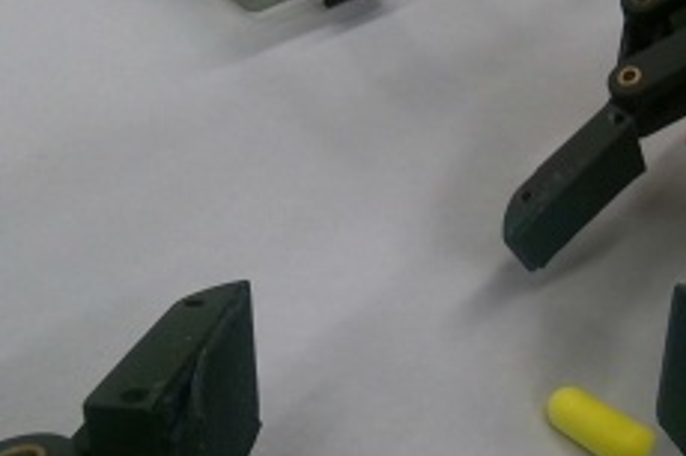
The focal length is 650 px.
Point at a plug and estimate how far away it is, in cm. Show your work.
Position in the image: (603, 427)
Edges: (587, 448), (610, 406)
Apparent size = √((610 − 587)² + (448 − 406)²) = 48 px
Actual size ≈ 1.1 cm
Depth = focal length × actual size / apparent size = 650 × 1.1 / 48 = 14.9 cm
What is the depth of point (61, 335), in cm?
13.3
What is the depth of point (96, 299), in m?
0.139
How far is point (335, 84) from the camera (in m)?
0.194
